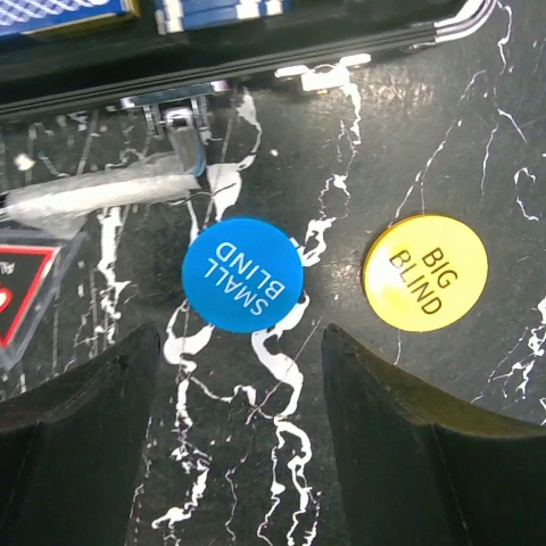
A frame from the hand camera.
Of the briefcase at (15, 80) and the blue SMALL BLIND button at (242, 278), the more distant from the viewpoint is the blue SMALL BLIND button.
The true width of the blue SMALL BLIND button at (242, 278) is 2.0 in.
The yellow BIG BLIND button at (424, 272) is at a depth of 7.2 in.
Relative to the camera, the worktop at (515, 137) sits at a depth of 6.7 in.
